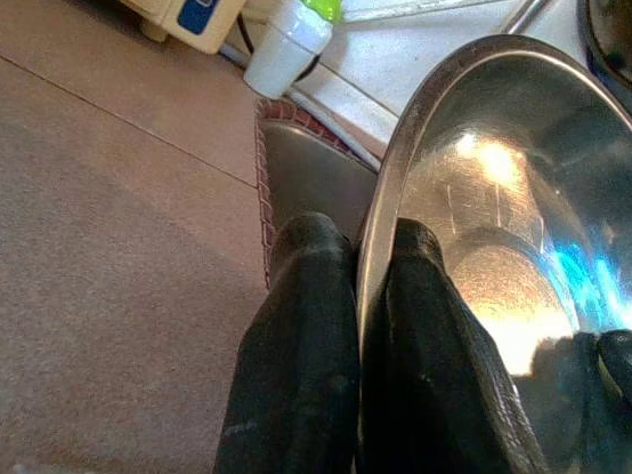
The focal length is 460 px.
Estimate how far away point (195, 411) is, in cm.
13.3
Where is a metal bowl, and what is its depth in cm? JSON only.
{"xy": [548, 202], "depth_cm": 17.7}
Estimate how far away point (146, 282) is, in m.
0.157
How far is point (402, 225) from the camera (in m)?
0.088
